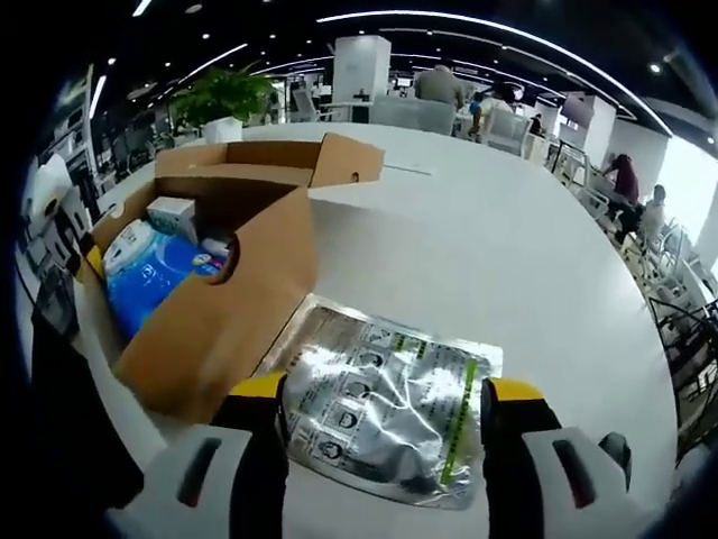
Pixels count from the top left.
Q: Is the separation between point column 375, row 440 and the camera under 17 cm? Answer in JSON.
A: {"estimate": true}
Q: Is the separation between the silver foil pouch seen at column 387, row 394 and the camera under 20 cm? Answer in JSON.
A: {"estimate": true}
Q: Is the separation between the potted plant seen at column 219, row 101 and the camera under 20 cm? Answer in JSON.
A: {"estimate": false}
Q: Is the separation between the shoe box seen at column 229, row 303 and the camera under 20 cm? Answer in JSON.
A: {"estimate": true}
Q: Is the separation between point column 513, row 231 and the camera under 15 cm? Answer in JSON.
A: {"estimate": false}
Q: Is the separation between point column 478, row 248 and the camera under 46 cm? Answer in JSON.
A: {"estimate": true}
